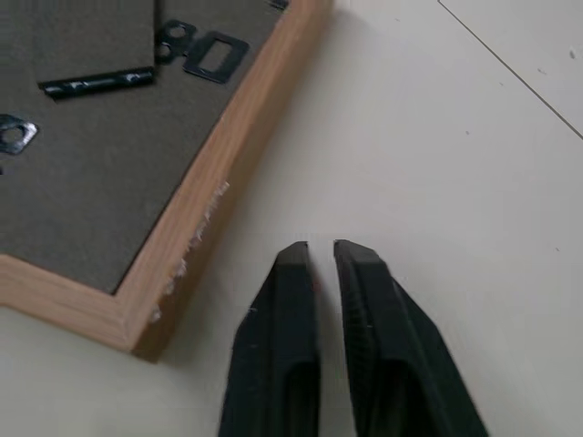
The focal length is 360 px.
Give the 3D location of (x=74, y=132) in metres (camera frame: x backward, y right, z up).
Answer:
(-0.100, -0.060, 0.024)

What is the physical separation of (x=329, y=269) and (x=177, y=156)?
0.051 metres

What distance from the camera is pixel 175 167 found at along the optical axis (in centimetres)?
9.4

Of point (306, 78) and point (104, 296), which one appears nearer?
point (104, 296)

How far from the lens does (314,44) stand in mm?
148

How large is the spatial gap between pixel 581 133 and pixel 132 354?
185 millimetres

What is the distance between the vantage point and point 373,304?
0.221 ft

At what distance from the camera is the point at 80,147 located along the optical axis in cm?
9.8

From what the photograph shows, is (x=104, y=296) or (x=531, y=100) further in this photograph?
(x=531, y=100)

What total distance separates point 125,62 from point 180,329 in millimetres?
82

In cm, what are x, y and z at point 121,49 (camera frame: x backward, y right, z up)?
(-11.2, -5.2, 5.3)

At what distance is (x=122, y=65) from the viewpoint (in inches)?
4.29

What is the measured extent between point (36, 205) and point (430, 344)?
94 mm

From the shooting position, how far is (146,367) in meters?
0.082

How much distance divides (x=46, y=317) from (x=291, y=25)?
0.347 ft

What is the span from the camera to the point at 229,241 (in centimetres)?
9.9

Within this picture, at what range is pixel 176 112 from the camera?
10.7cm

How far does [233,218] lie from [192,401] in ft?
0.156

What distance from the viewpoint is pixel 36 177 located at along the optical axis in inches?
3.61

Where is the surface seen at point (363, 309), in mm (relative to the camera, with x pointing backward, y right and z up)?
(-67, 14, -17)

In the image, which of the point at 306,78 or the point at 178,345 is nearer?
the point at 178,345
